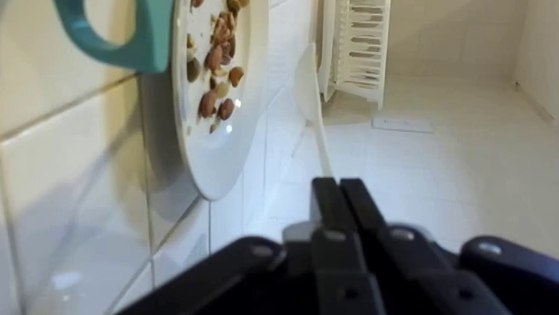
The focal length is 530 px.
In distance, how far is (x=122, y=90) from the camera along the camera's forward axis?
247mm

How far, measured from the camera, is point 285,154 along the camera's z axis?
31.44 inches

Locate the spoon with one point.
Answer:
(310, 92)

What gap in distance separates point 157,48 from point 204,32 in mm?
203

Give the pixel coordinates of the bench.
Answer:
(72, 196)

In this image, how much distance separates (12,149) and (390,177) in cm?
70.6

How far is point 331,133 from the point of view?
1.018 meters

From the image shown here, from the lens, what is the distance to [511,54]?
4.761 ft

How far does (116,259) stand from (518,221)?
1.946ft

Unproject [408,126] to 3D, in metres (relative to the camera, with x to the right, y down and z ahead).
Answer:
(0.256, -0.063, 1.067)

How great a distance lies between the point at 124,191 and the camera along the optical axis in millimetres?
262

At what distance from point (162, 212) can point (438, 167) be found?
2.123 feet

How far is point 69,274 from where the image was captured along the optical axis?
0.719 ft

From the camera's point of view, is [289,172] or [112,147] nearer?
[112,147]

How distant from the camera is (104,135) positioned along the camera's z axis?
0.237 meters

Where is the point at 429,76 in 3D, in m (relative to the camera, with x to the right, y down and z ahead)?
(0.419, -0.230, 1.509)

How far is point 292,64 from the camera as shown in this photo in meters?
0.786

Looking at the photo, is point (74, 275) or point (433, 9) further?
point (433, 9)

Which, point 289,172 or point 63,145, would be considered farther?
point 289,172
